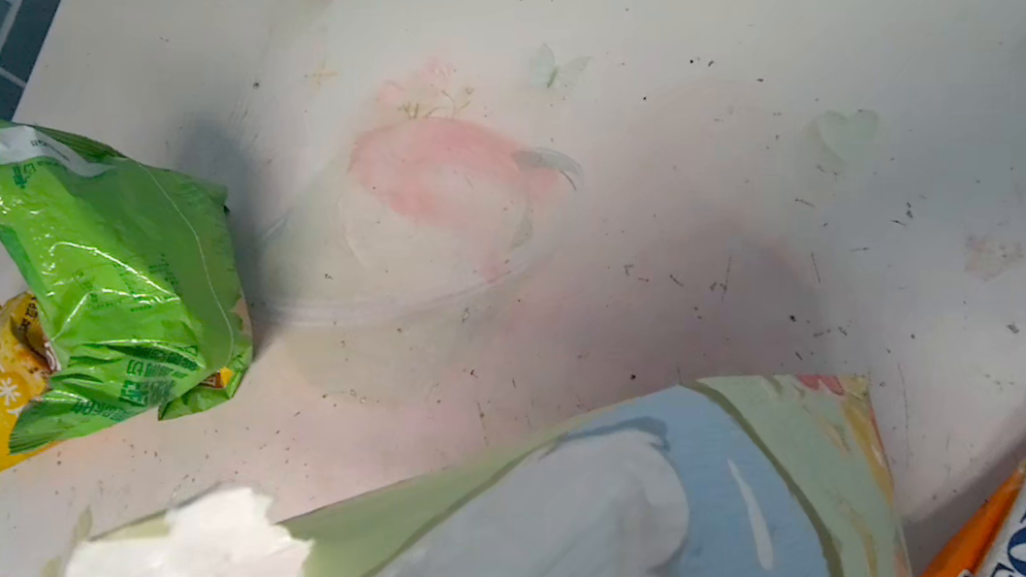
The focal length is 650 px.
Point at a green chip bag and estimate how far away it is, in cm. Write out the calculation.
Position in the image: (113, 230)
Edge pixels: (84, 138), (134, 415)
Apparent size = √((134 − 84)² + (415 − 138)²) = 281 px
Actual size ≈ 16.2 cm
Depth = focal length × actual size ÷ apparent size = 650 × 16.2 ÷ 281 = 37.5 cm
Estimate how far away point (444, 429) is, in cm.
40.8
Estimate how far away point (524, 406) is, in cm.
39.8
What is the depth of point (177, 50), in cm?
57.1
